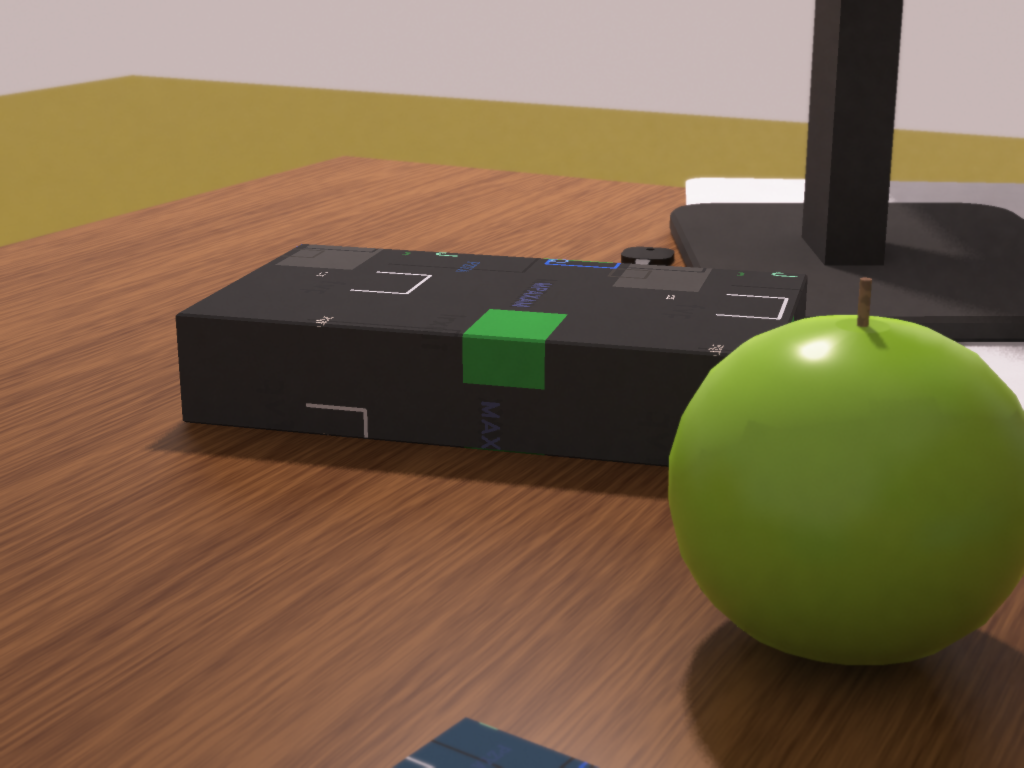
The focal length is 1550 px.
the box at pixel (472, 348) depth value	461 mm
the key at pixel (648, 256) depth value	700 mm
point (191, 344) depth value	486 mm
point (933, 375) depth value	314 mm
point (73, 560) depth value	395 mm
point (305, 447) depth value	474 mm
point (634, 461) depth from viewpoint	459 mm
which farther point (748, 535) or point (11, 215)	Point (11, 215)
